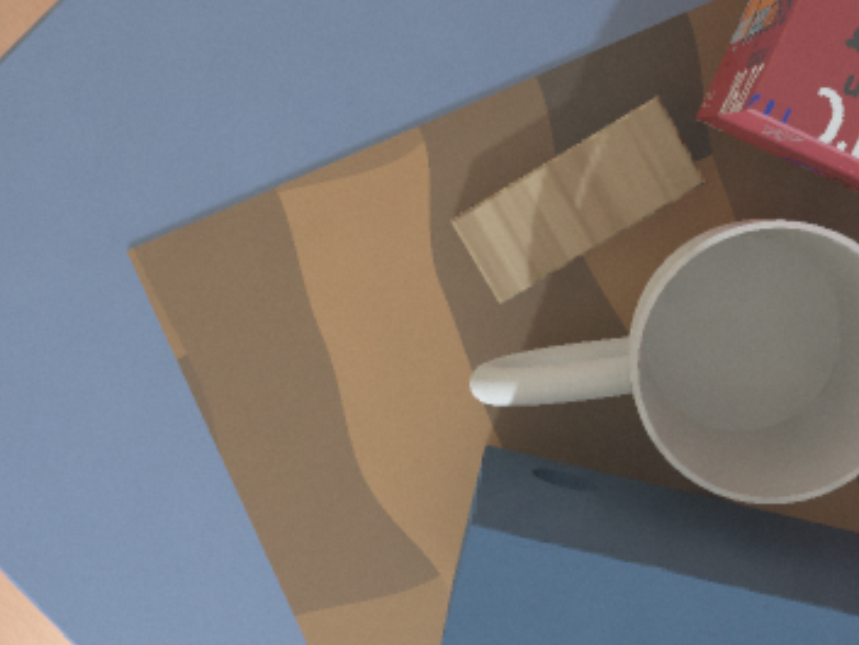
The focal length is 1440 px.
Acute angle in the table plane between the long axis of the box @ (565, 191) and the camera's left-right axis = 31°
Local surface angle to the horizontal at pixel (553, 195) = 0°
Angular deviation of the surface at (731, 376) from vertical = 90°
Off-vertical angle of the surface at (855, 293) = 8°
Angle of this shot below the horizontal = 82°
